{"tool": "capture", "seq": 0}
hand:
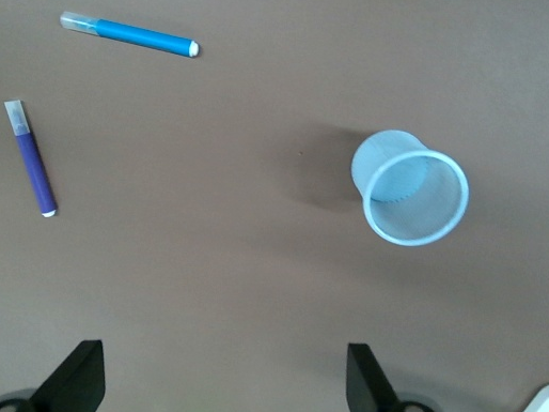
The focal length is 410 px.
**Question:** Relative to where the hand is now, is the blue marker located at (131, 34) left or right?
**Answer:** left

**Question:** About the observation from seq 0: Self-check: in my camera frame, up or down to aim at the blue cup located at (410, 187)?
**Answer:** up

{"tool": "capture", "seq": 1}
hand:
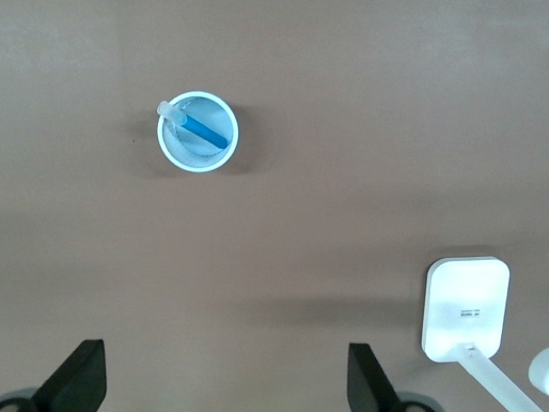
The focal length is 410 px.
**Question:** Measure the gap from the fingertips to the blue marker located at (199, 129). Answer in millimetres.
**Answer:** around 373 millimeters

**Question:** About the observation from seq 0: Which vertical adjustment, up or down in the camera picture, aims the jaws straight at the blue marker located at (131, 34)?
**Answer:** up

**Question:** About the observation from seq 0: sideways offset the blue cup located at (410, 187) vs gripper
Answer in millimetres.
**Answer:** right by 182 millimeters

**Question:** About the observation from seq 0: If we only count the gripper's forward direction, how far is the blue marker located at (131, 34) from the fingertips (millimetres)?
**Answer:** around 263 millimeters

